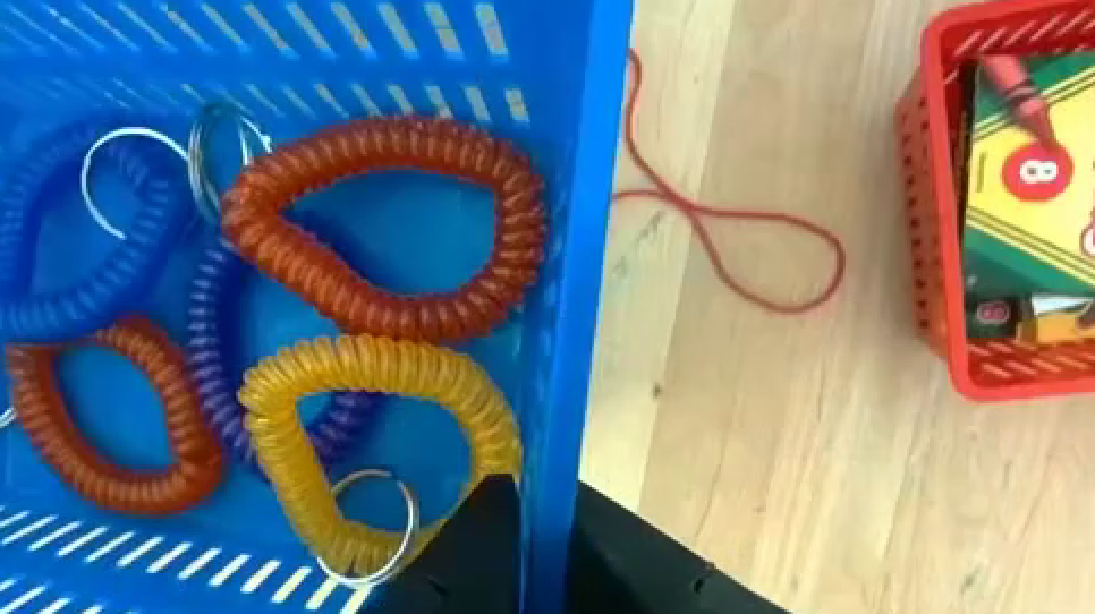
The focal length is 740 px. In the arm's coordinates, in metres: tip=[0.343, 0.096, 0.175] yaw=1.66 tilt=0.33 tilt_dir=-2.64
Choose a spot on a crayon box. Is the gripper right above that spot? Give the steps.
Crayon box: pixel (1082, 173)
Where the gripper would land: (553, 398)
Offset right in the picture ≈ 0.152 m
Offset up in the picture ≈ 0.071 m
Picture right, in the arm's axes = (cos(yaw), sin(yaw)) = (cos(1.66), sin(1.66)) = (-0.089, 0.996)
Picture up, in the arm's axes = (-sin(yaw), cos(yaw)) = (-0.996, -0.089)
Move = offset right × picture right + offset up × picture up = 0.152 × (-0.089, 0.996) + 0.071 × (-0.996, -0.089) = (-0.084, 0.145) m
Goal = tip + move = (0.343, 0.096) + (-0.084, 0.145) = (0.259, 0.241) m
Length of the move = √((-0.084)² + 0.145²) = 0.168 m
Lined up (within 0.02 m)? 0.168 ≥ 0.02, so no
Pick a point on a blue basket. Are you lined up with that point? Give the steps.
Blue basket: pixel (189, 94)
Where the gripper would land: (553, 398)
Offset right in the picture ≈ -0.098 m
Offset up in the picture ≈ 0.091 m
Picture right, in the arm's axes = (cos(yaw), sin(yaw)) = (cos(1.66), sin(1.66)) = (-0.089, 0.996)
Picture up, in the arm's axes = (-sin(yaw), cos(yaw)) = (-0.996, -0.089)
Move = offset right × picture right + offset up × picture up = -0.098 × (-0.089, 0.996) + 0.091 × (-0.996, -0.089) = (-0.082, -0.106) m
Goal = tip + move = (0.343, 0.096) + (-0.082, -0.106) = (0.261, -0.010) m
Length of the move = √((-0.082)² + (-0.106)²) = 0.134 m
Lined up (within 0.02 m)? 0.134 ≥ 0.02, so no
